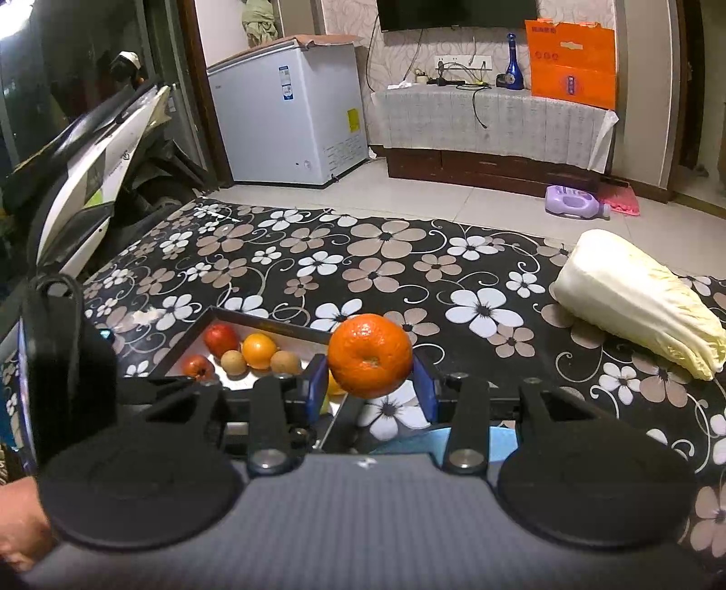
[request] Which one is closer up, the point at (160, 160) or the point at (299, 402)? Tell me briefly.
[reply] Going with the point at (299, 402).
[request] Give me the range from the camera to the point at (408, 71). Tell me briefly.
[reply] About 179.1 centimeters.
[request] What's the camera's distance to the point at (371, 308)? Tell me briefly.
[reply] It's about 34.3 centimeters away.
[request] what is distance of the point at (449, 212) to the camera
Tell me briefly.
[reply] Maybe 147.5 centimeters.
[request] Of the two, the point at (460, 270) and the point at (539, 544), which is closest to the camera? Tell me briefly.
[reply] That would be the point at (539, 544).
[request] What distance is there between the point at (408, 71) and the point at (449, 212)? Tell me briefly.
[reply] Roughly 103.6 centimeters in a straight line.
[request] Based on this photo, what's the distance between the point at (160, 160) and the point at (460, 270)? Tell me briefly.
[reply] ~124.4 centimeters
